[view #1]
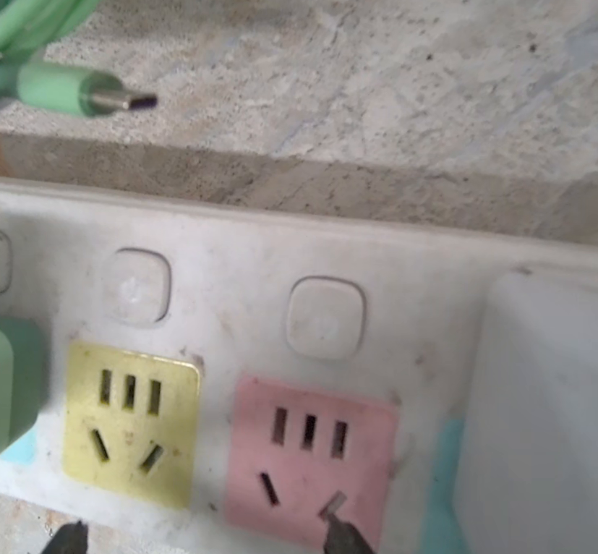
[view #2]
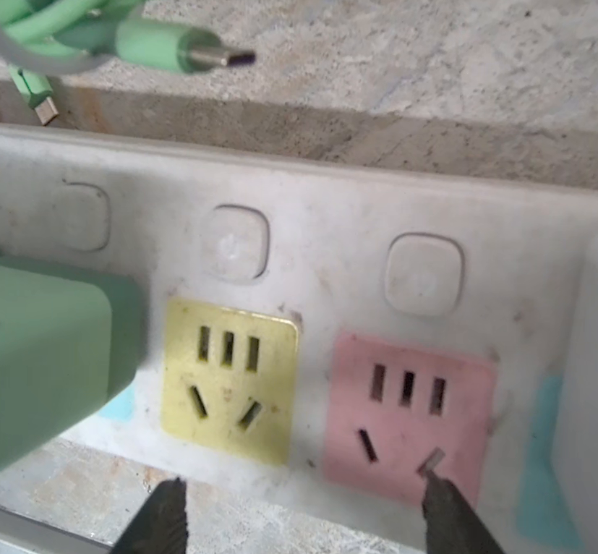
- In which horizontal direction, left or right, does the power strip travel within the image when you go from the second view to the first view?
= left
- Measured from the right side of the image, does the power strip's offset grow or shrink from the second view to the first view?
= grow
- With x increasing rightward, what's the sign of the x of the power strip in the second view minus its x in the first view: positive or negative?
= positive
